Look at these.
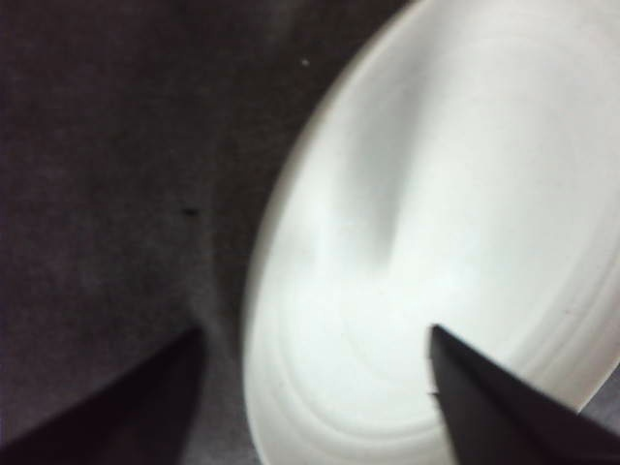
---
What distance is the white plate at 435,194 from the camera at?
Looks like 0.139 metres.
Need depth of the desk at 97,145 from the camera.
0.097 metres from the camera.
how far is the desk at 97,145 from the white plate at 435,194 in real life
That's roughly 0.096 metres.
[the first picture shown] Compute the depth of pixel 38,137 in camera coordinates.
Pixel 38,137 sits about 0.092 metres away.
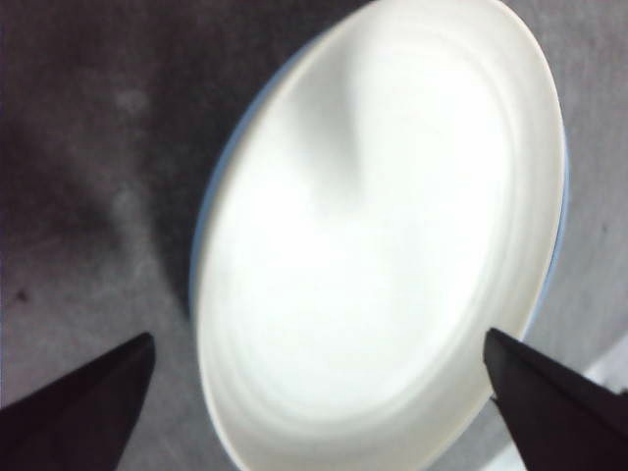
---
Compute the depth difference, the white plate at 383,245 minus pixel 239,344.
Around 0.032 metres, I think.
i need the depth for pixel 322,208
Roughly 0.175 metres.
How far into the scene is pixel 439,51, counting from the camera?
Its depth is about 0.171 metres.
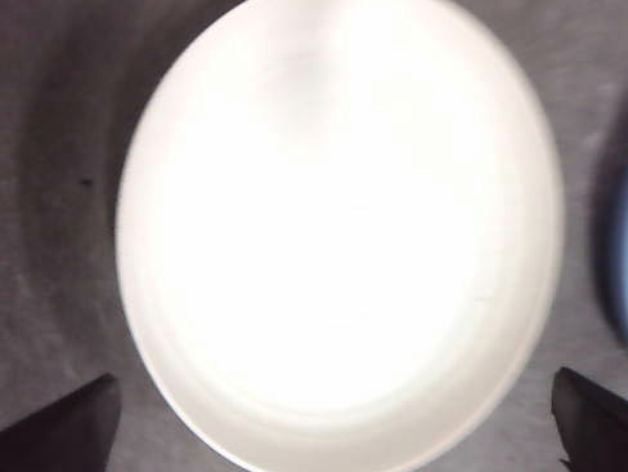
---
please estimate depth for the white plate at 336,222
I'd say 0.255 metres.
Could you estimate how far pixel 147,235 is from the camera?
The depth is 0.203 metres.
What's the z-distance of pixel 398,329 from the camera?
I'd estimate 0.268 metres.
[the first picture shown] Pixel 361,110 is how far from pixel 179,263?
About 0.062 metres, straight-line.
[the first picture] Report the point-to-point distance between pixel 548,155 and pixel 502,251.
roughly 0.038 metres
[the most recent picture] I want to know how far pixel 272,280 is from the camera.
Around 0.244 metres.
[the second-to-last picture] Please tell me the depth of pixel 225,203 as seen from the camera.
0.135 metres from the camera.
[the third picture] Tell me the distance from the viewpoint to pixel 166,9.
I'd estimate 0.219 metres.
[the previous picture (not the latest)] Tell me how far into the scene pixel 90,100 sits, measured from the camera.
Around 0.133 metres.
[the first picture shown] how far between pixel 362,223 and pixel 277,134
approx 0.036 metres
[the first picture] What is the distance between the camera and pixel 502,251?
Roughly 0.166 metres from the viewpoint.
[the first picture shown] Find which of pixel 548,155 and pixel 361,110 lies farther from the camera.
Pixel 548,155 is the farther one.
